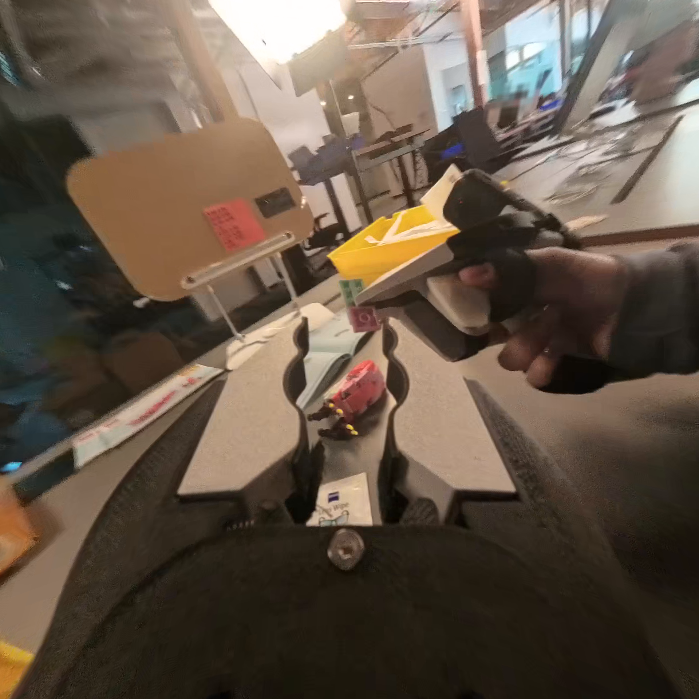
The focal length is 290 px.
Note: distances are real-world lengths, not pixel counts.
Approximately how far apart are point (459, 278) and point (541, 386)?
0.295 ft

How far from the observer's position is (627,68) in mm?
1493

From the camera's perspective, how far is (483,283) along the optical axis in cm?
17.1

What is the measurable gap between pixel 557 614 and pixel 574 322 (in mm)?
185

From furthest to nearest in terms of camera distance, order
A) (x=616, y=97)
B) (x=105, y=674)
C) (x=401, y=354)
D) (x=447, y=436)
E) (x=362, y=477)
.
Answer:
(x=616, y=97) > (x=362, y=477) > (x=401, y=354) > (x=447, y=436) > (x=105, y=674)

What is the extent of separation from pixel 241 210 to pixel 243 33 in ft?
1.544

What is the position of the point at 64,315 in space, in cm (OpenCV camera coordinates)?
(-353.0, -41.7, 362.9)

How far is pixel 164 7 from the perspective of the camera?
2241mm

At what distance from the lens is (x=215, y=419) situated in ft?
0.260

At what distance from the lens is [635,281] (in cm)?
16.0

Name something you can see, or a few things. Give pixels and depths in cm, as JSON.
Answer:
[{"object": "stand", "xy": [181, 212], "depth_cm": 49.3}, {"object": "green plate", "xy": [351, 289], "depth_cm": 18.4}, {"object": "grey table", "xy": [567, 435], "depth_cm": 21.2}]

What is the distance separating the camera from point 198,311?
4.070 metres

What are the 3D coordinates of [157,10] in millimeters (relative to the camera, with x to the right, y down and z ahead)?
(-1531, -2701, 2338)

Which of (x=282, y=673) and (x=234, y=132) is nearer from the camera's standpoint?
(x=282, y=673)

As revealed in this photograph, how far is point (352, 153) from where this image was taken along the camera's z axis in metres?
0.890

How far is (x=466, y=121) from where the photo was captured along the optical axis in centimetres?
196.9

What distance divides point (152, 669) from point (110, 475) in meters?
0.466

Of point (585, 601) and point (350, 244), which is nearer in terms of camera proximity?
point (585, 601)
